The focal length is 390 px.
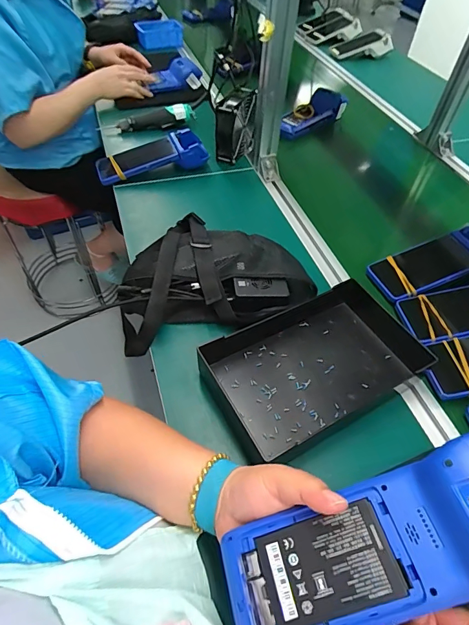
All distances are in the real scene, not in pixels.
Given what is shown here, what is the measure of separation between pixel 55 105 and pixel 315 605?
987mm

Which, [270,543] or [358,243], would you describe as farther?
[358,243]

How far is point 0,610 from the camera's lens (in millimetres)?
205

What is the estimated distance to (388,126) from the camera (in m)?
1.007

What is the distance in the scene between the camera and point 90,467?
1.190ft

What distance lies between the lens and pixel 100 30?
127.7 cm

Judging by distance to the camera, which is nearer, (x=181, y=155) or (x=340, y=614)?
(x=340, y=614)

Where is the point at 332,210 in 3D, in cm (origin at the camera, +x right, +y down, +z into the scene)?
(29.1, -30.4, 114.5)

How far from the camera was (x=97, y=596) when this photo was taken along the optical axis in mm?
247

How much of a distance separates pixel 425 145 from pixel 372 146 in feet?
0.511

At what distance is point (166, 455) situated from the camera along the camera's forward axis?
1.210 ft

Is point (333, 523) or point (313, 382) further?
point (313, 382)

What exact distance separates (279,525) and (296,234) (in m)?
0.664

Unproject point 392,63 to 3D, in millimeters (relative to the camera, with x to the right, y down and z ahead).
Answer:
(549, -865, 1338)

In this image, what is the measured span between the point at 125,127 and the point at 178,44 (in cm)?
58.5

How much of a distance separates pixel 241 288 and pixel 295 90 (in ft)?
4.374

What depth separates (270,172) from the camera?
816 millimetres

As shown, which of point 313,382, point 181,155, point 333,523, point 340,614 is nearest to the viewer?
point 340,614

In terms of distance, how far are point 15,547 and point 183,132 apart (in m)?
0.775

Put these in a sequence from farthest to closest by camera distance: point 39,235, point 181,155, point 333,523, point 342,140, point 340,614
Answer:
point 39,235
point 342,140
point 181,155
point 333,523
point 340,614

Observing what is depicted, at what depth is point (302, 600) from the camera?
0.257 meters

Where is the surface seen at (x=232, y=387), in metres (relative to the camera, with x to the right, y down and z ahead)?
(-0.002, 0.096, 0.491)

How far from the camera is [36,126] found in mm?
883
